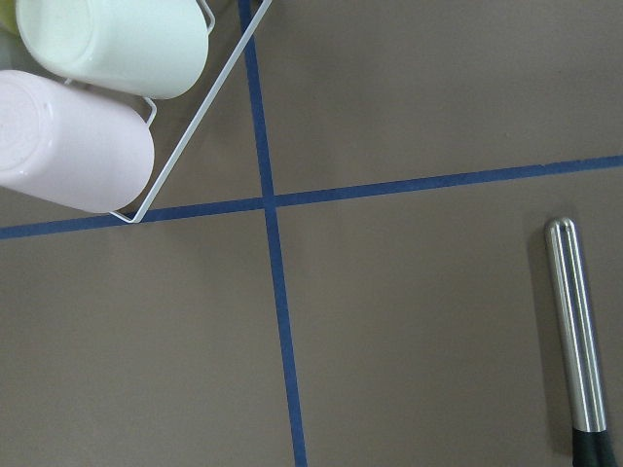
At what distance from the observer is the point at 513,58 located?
38.6 centimetres

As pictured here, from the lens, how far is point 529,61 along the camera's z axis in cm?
38.6

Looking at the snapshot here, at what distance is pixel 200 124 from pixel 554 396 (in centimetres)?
38.1

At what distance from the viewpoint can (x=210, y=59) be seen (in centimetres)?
38.1

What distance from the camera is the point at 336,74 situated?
38.4cm

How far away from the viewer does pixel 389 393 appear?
1.263 ft

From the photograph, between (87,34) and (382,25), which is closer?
(87,34)

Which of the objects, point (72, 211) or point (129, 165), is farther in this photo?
point (72, 211)

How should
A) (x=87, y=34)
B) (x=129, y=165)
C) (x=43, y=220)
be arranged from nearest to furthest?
1. (x=87, y=34)
2. (x=129, y=165)
3. (x=43, y=220)

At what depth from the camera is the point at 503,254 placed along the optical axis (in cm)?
38.6

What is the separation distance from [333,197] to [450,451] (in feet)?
0.785

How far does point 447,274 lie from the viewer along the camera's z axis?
0.386 meters

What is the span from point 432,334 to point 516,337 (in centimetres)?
7.2

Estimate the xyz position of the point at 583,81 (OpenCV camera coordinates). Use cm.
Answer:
(23.3, -13.3, 38.6)

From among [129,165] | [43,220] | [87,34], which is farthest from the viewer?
[43,220]

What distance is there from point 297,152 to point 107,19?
0.187 m

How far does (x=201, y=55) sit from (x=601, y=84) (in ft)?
1.096

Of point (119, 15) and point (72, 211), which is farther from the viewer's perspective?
point (72, 211)

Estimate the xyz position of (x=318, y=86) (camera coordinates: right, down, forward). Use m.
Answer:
(0.006, -0.127, 0.384)

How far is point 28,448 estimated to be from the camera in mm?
380

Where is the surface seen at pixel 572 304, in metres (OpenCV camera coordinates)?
(0.216, 0.056, 0.374)

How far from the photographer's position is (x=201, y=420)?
0.382 m

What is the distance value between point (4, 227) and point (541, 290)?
0.459m
